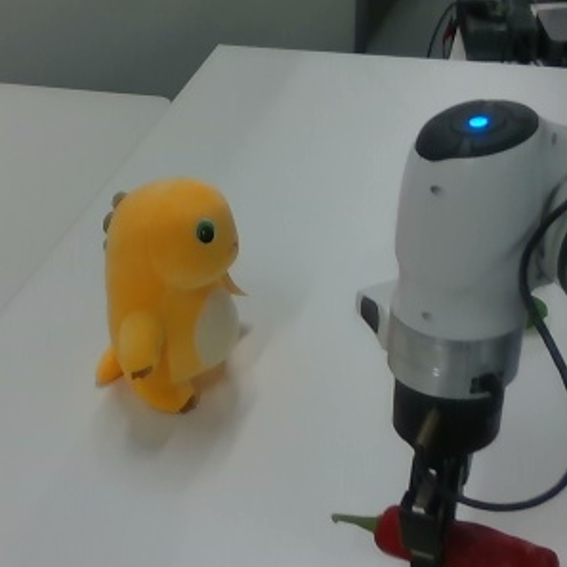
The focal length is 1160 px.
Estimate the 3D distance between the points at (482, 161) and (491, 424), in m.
0.20
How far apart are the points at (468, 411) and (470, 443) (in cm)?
2.9
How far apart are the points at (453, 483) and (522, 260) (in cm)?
19.1
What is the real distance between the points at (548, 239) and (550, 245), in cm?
0.4
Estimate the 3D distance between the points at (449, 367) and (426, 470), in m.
0.10
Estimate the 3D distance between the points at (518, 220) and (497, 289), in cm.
4.7
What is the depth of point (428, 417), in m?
0.79
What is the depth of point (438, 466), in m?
0.81
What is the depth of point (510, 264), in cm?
70.7
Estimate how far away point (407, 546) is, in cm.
84.5
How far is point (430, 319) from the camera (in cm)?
73.8
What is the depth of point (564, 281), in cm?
72.1
